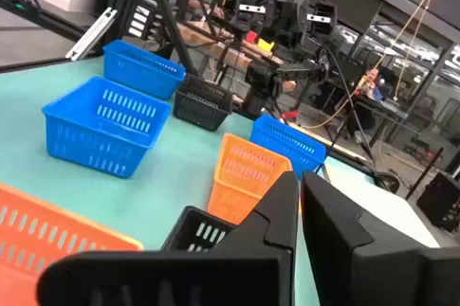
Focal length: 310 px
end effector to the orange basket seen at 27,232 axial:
7.6 centimetres
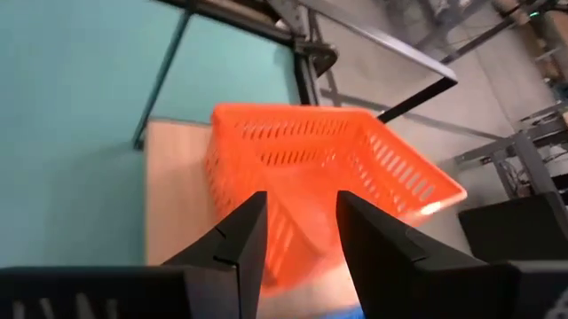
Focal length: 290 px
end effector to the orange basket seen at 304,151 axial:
13.2 centimetres
